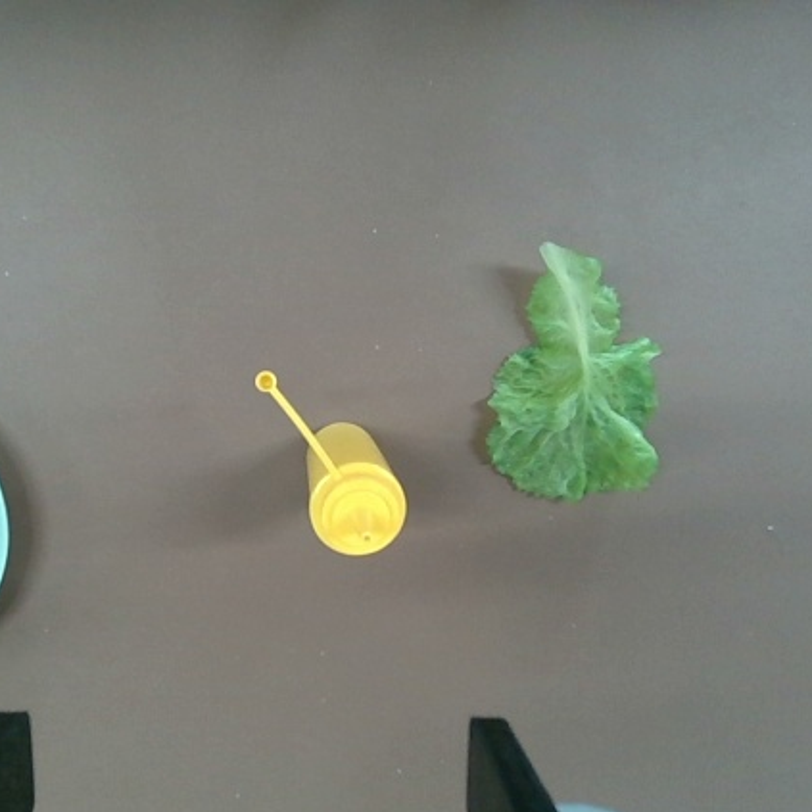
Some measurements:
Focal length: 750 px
Query: Suppose the green lettuce leaf gets bumped rightward in the photo. Does that move it toward the centre?
[A] no [B] yes
Result: A
Query: Suppose the planner flips the frame vertically. Which side, right or left, holds the green lettuce leaf?
[A] left [B] right
Result: B
